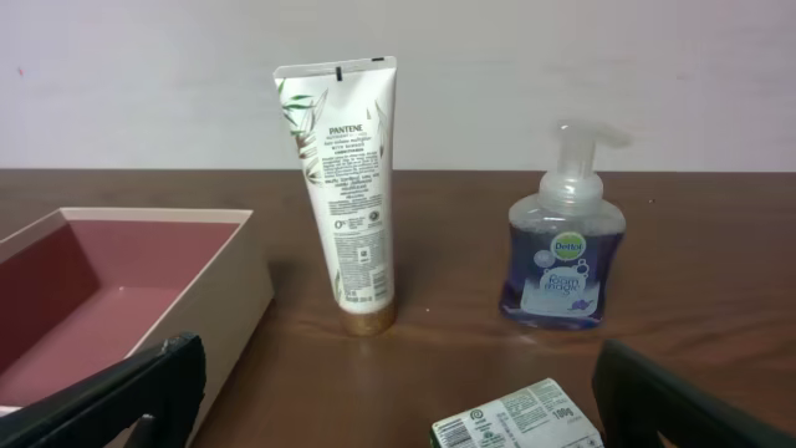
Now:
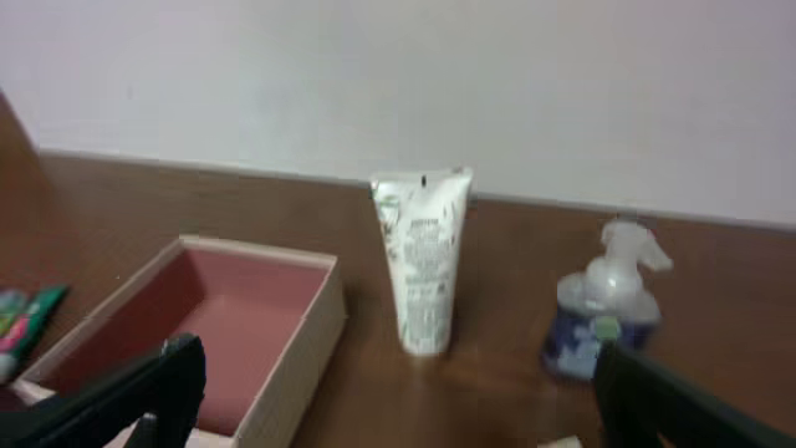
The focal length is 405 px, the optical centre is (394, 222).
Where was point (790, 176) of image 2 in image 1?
[720, 117]
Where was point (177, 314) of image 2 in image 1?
[54, 307]
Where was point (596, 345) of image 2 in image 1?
[560, 270]
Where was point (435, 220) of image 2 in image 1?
[358, 127]
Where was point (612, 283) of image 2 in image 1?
[571, 189]
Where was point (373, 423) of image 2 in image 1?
[305, 401]
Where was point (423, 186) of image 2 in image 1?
[339, 80]
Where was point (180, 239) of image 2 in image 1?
[62, 210]
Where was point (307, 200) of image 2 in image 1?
[233, 189]
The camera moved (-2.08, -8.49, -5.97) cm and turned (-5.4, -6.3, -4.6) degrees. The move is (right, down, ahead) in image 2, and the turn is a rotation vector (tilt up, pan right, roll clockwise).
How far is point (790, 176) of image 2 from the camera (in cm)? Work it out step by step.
Match in image 1: (720, 117)
Lens distortion: small
With the camera's turn undone = (720, 117) rotated by (5.4, 6.3, 4.6) degrees = (823, 94)
Parallax in y = 94 - 176 = -82 px
Pixels from centre = 94 - 222 = -128 px
Depth = (focal length · move down - pixels from centre · move ahead) / parallax = (405 · (-8.49) - (-128) · (-5.97)) / (-82) = (-3438.45 - 764.16) / (-82) = -4202.61 / (-82) = 51.3 cm
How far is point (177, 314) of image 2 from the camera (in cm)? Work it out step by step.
Match in image 1: (54, 307)
Lens distortion: small
With the camera's turn undone = (54, 307) rotated by (5.4, 6.3, 4.6) degrees = (123, 239)
Parallax in y = 239 - 314 = -75 px
Pixels from centre = 239 - 222 = 17 px
Depth = (focal length · move down - pixels from centre · move ahead) / parallax = (405 · (-8.49) - 17 · (-5.97)) / (-75) = (-3438.45 - (-101.49)) / (-75) = -3336.96 / (-75) = 44.5 cm
